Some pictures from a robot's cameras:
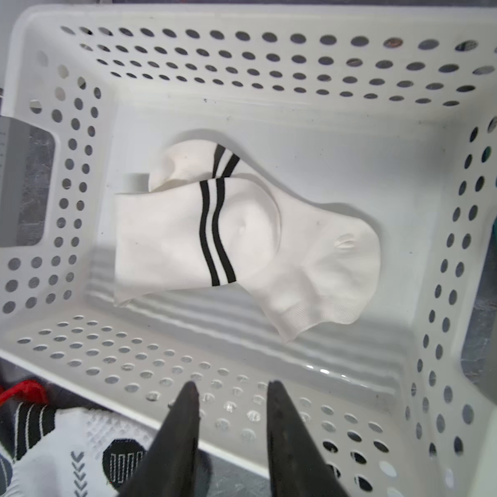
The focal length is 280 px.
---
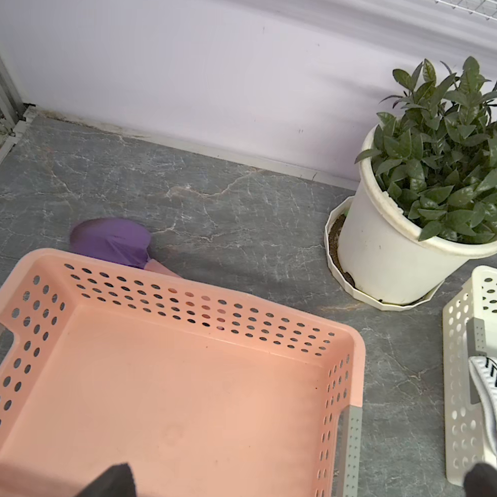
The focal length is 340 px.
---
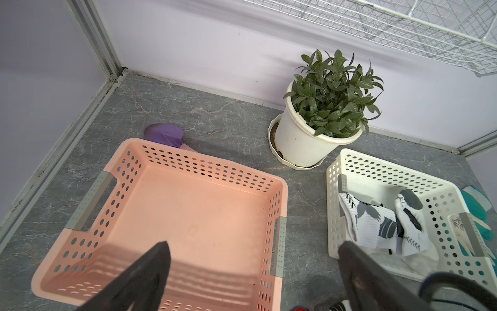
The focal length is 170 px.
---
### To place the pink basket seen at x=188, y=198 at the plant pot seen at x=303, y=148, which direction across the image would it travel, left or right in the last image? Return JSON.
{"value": "right"}

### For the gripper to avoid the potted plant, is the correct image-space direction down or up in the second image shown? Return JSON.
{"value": "down"}

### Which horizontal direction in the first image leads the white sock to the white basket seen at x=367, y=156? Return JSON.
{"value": "right"}

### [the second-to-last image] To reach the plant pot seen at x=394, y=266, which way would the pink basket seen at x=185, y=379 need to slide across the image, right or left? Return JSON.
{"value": "right"}

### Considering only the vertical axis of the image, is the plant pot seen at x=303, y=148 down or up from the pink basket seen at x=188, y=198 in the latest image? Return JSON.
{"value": "up"}

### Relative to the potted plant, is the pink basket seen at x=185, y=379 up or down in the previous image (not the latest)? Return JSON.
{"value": "down"}

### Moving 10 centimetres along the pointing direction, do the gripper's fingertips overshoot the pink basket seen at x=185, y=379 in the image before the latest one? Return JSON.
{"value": false}

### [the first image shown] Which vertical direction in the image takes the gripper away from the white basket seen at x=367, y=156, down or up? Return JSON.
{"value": "down"}

